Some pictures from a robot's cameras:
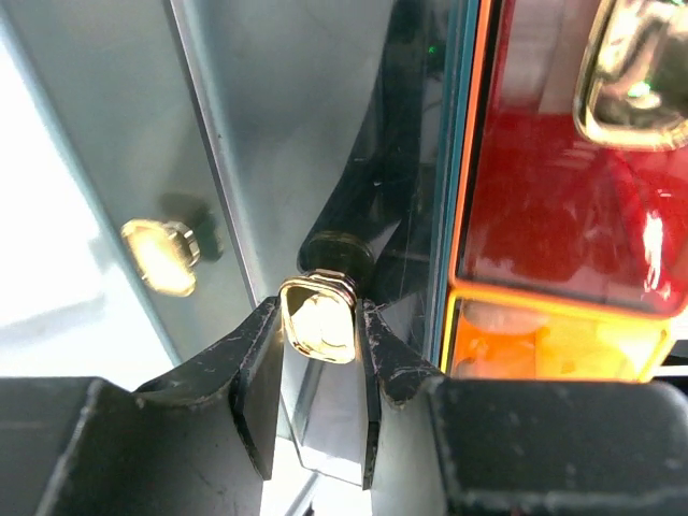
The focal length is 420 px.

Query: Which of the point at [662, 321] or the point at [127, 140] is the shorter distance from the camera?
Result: The point at [662, 321] sits closer.
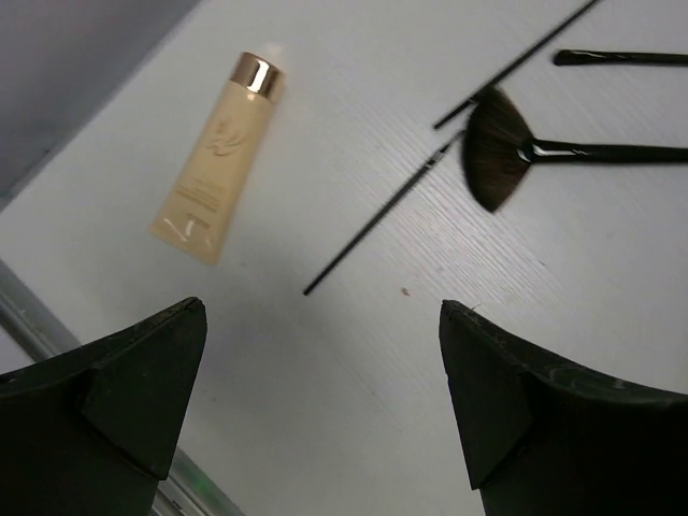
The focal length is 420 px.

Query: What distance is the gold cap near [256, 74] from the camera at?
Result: 28.6cm from the camera.
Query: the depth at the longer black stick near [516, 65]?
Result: About 30.1cm.
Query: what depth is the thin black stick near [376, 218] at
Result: Maybe 30.9cm.
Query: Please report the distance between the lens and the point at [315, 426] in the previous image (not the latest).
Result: 24.3cm from the camera.
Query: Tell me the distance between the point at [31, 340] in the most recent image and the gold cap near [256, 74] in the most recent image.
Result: 26.7cm or so.
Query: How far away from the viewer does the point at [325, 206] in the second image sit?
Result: 31.0cm from the camera.
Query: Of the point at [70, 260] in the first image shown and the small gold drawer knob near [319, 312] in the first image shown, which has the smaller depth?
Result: The small gold drawer knob near [319, 312] in the first image shown.
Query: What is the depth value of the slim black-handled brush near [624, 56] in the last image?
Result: Estimated at 29.7cm.
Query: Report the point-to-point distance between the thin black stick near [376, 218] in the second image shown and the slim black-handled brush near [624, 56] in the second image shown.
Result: Roughly 20.9cm.
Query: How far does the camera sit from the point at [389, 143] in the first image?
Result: The depth is 12.2cm.
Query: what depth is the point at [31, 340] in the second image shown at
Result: Roughly 32.7cm from the viewpoint.
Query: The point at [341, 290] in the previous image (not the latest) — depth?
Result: It's about 13.7cm away.
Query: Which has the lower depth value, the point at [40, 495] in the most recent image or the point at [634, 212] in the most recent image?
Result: The closer one is the point at [40, 495] in the most recent image.
